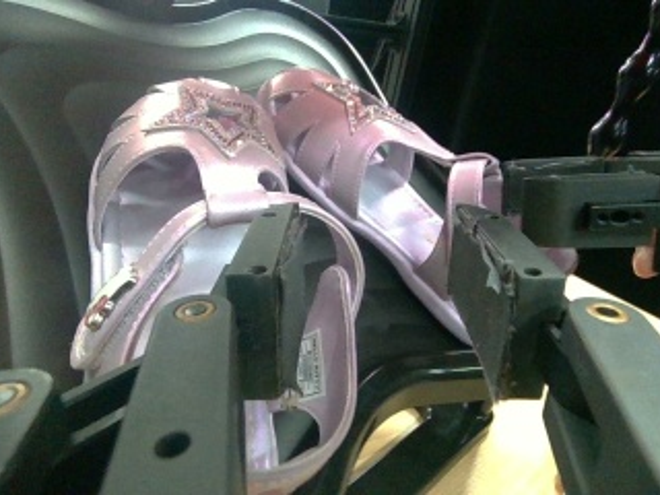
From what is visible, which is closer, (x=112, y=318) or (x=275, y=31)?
(x=112, y=318)

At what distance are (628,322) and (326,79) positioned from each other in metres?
0.187

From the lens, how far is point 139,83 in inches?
9.01

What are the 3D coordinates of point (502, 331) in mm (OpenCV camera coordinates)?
(32, 15, 80)

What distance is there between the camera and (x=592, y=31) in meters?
1.054

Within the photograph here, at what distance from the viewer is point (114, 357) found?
97 mm

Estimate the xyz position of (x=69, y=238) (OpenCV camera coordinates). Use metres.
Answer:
(-0.093, -0.003, 0.163)

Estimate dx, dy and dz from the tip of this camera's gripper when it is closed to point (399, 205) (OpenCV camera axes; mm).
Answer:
(27, -18, 128)

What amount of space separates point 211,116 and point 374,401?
121mm

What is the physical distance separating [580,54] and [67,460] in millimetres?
1324

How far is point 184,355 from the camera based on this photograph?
6.5 cm

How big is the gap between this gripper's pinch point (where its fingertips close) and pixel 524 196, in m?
0.075

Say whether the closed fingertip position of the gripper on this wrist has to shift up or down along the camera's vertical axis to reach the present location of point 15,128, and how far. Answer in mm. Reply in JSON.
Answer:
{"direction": "up", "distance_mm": 41}

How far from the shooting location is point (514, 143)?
50.43 inches

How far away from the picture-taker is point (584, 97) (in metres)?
1.096

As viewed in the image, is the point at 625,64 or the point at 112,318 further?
the point at 625,64

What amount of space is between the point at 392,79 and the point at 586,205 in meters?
1.356

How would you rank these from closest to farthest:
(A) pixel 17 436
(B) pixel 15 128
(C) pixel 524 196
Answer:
(A) pixel 17 436 < (C) pixel 524 196 < (B) pixel 15 128

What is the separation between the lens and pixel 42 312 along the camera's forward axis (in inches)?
5.72

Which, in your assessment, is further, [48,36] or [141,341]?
[48,36]

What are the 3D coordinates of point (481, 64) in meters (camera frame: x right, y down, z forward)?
(0.453, -0.545, 1.313)

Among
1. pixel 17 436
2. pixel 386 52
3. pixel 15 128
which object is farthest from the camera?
pixel 386 52

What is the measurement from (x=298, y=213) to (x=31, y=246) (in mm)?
107

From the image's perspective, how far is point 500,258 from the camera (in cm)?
8.3

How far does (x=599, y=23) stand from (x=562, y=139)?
0.279 metres

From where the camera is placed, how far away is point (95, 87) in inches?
8.35

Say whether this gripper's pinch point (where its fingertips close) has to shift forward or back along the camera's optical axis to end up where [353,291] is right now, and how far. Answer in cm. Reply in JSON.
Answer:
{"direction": "forward", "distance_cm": 2.4}
